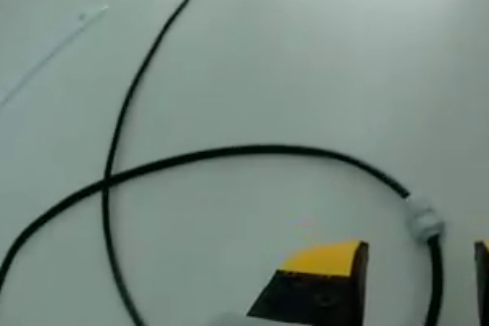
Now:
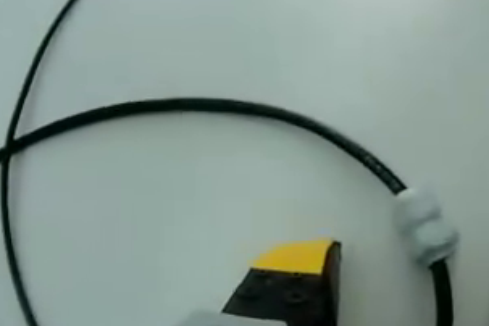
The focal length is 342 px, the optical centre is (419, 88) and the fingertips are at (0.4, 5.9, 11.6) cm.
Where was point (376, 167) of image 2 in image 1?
[391, 181]
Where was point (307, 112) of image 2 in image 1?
[338, 148]
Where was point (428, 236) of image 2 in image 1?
[425, 222]
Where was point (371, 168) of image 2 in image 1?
[387, 182]
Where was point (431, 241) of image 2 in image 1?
[427, 224]
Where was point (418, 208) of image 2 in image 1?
[418, 206]
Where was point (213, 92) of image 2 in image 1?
[264, 139]
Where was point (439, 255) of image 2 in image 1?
[433, 232]
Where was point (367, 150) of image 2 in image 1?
[382, 171]
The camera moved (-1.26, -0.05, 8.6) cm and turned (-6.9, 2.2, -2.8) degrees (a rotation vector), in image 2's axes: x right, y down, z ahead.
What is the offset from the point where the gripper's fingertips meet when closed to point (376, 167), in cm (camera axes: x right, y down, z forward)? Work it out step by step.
Match in image 1: (391, 181)
Lens distortion: small
Corrected for the turn = (391, 181) rotated by (6.9, -2.2, 2.8) degrees = (375, 137)
Disparity in y = 137 - 167 = -30 px
Pixels from centre = 137 - 88 = 49 px
Depth = (focal length * move down - pixels from centre * move ahead) / disparity = (342 * (-0.05) - 49 * 8.6) / (-30) = (-17.1 - 421.4) / (-30) = -438.5 / (-30) = 14.6 cm
Right of the camera = (x - centre x) * depth / focal length = (376 - 419) * 14.6 / 342 = -1.8 cm
Down from the camera = (y - centre y) * depth / focal length = (167 - 88) * 14.6 / 342 = 3.4 cm
Offset = (right, down, depth) - fingertips = (-1.8, 3.4, 14.6) - (0.4, 5.9, 11.6) = (-2.2, -2.5, 3.0) cm
Between the fingers? no
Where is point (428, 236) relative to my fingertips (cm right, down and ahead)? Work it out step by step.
Match in image 1: (425, 222)
Lens distortion: significant, but it mostly cancels in the depth
Corrected for the turn = (425, 222) rotated by (6.9, -2.2, 2.8) degrees = (407, 176)
Disparity in y = 176 - 236 = -60 px
Pixels from centre = 176 - 88 = 88 px
Depth = (focal length * move down - pixels from centre * move ahead) / disparity = (342 * (-0.05) - 88 * 8.6) / (-60) = (-17.1 - 756.8) / (-60) = -773.9 / (-60) = 12.9 cm
Right of the camera: about 0.4 cm
Down from the camera: about 6.0 cm
Offset = (right, down, depth) - fingertips = (0.4, 6.0, 12.9) - (0.4, 5.9, 11.6) = (0.0, 0.1, 1.3) cm
Between the fingers? maybe
